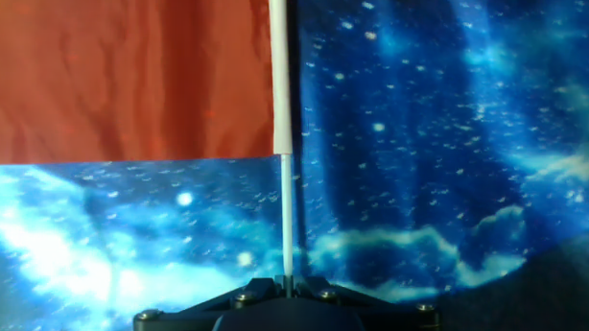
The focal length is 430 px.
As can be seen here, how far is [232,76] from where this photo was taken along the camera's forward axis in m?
0.265

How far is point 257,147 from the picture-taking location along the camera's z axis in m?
0.268

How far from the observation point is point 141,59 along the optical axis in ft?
0.887

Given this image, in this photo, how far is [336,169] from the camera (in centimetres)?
26.3

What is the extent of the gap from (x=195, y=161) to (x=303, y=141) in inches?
2.75

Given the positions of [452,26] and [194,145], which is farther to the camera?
[194,145]

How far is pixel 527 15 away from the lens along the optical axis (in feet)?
0.798

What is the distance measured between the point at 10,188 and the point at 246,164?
0.160 meters

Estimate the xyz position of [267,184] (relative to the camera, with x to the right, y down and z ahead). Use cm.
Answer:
(-1.7, 1.2, 26.9)

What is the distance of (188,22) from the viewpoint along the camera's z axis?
0.265 metres

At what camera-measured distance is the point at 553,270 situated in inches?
10.00

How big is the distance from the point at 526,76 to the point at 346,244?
141 mm

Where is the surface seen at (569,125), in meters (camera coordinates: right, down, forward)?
(0.155, -0.023, 0.245)

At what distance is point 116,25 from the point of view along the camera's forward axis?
27.0 centimetres

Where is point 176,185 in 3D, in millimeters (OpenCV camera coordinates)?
(-75, 13, 276)

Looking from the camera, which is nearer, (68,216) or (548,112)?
(548,112)

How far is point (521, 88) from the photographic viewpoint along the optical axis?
24.6 centimetres

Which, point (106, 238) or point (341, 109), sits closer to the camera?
point (341, 109)

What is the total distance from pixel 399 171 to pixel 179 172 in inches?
5.37

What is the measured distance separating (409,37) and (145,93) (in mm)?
164

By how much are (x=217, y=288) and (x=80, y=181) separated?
11.2 cm
